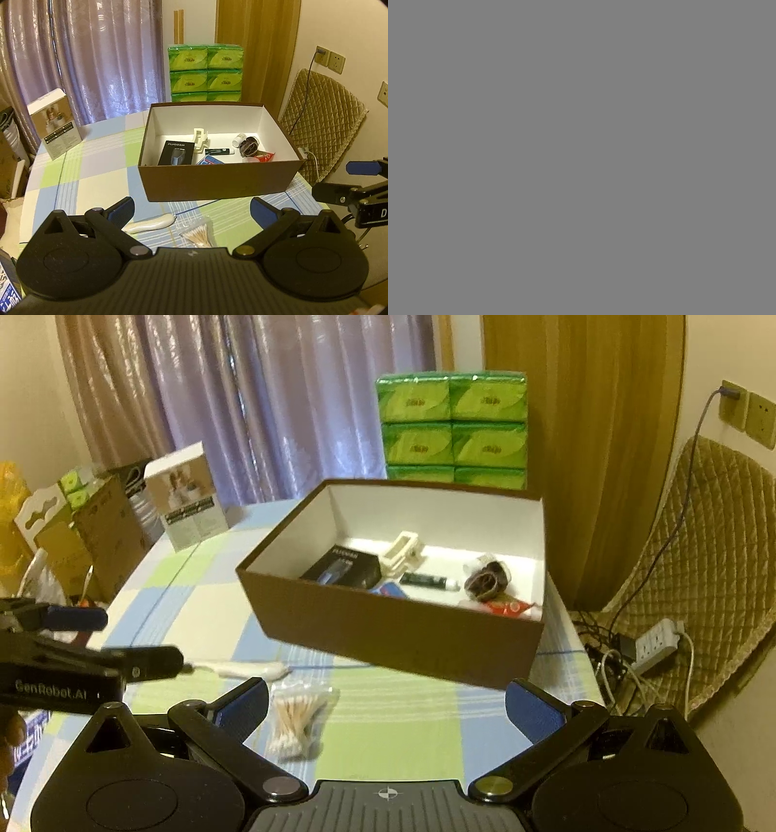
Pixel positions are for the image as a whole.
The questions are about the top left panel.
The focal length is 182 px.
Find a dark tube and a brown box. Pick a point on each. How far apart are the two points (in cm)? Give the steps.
Dark tube: at (218, 151), depth ≈ 51.0 cm
Brown box: at (218, 184), depth ≈ 36.5 cm
Gap across the image ≈ 7.2 cm
Depth gap = 51.0 - 36.5 = 14.5 cm
Distance = sqrt(gap across the image^2 + depth gap^2) = sqrt(7.2^2 + 14.5^2) = 16.2 cm
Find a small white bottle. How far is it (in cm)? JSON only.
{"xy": [238, 140], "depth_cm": 52.5}
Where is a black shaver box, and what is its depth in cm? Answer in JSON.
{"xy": [176, 153], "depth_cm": 45.1}
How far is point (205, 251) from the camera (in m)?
0.06
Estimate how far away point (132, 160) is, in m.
0.49
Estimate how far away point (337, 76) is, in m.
0.58
